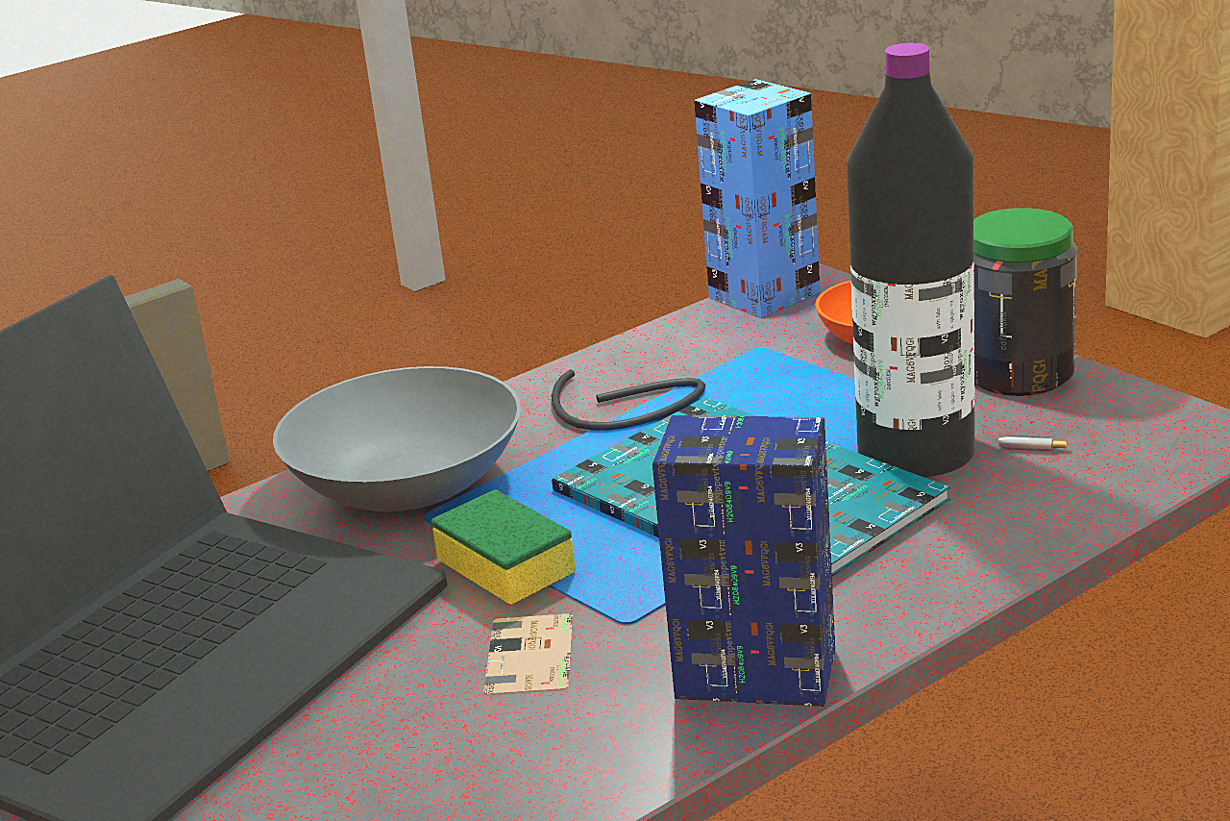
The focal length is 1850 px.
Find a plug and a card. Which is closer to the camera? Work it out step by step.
Plug: at (1030, 443), depth ≈ 138.2 cm
Card: at (528, 654), depth ≈ 120.6 cm
Comparison: 120.6 < 138.2
Closer: card
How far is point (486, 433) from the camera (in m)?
1.447
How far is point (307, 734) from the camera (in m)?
1.151
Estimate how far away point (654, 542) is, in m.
1.315
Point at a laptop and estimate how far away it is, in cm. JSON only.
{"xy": [149, 585], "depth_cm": 130.5}
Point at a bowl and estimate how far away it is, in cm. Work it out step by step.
Pixel: (399, 435)
Edge pixels: (280, 457), (516, 423)
Apparent size = √((516 - 280)² + (457 - 423)²) = 238 px
True size ≈ 18.1 cm
Distance from the camera = focal length · true size / apparent size = 1850 · 18.1 / 238 = 140.7 cm
